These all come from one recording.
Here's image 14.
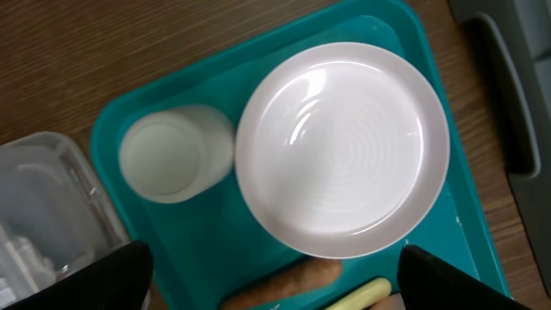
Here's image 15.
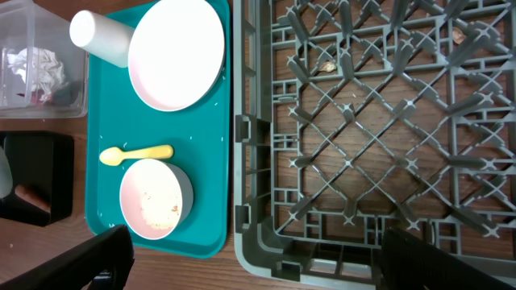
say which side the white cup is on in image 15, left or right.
left
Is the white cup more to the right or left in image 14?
left
